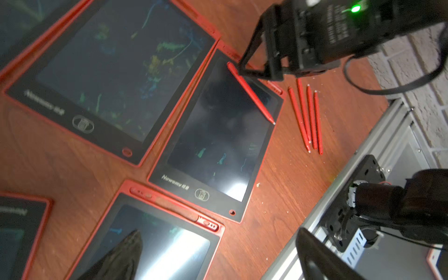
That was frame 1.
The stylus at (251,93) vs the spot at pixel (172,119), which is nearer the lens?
The spot at pixel (172,119)
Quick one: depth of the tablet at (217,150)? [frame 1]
22.4 centimeters
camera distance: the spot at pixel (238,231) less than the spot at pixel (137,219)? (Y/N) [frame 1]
N
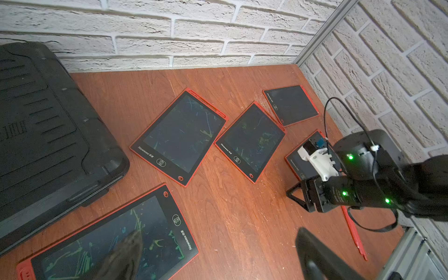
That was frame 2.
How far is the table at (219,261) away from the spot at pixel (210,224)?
6.5 centimeters
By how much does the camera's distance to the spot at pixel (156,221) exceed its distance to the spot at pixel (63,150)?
6.6 centimeters
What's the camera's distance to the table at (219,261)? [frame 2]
30.7 centimeters
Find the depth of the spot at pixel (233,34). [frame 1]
24.9 centimeters
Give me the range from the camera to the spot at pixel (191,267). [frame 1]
20.0 centimeters
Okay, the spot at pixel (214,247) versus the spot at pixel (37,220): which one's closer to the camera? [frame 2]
The spot at pixel (37,220)
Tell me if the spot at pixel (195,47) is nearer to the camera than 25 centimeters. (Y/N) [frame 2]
N
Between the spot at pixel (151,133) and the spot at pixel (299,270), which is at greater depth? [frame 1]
The spot at pixel (299,270)
